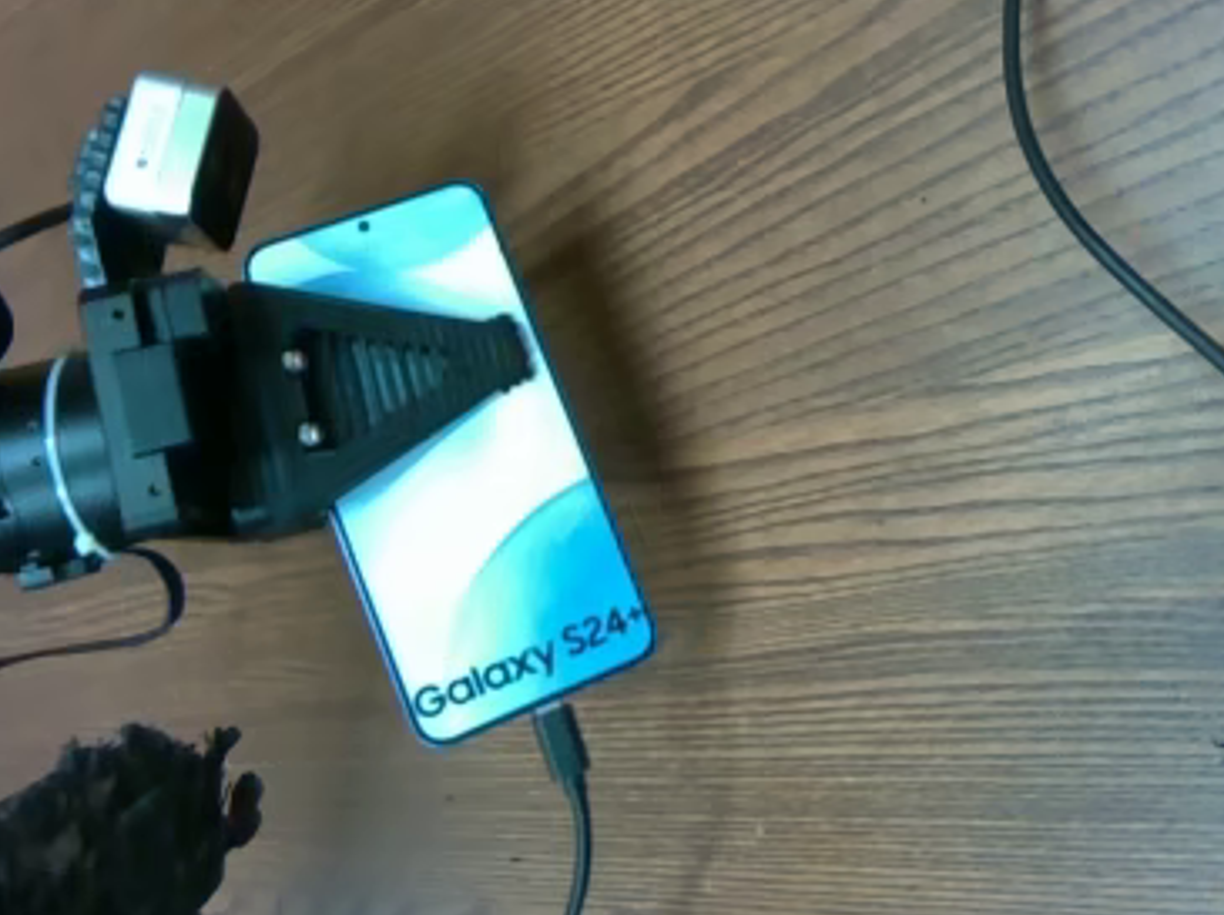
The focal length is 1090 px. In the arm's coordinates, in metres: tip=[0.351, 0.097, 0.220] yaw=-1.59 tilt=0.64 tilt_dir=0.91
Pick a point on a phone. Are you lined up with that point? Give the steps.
Phone: pixel (477, 527)
Where the gripper would land if lowered straight down: (1196, 477)
Gap right in the image ≈ -0.184 m
Gap up in the image ≈ -0.020 m
Image right, in the arm's axes = (cos(yaw), sin(yaw)) = (cos(-1.59), sin(-1.59)) = (-0.019, -1.000)
Image up, in the arm's axes = (-sin(yaw), cos(yaw)) = (1.000, -0.019)
Move = gap right * image right + gap up * image up = -0.184 * (-0.019, -1.000) + (-0.020) * (1.000, -0.019) = (-0.017, 0.184) m
New position = tip + move = (0.351, 0.097) + (-0.017, 0.184) = (0.334, 0.281) m
Length of the move = sqrt((-0.017)^2 + 0.184^2) = 0.185 m
Lined up (within 0.02 m)? 0.185 >= 0.02, so no
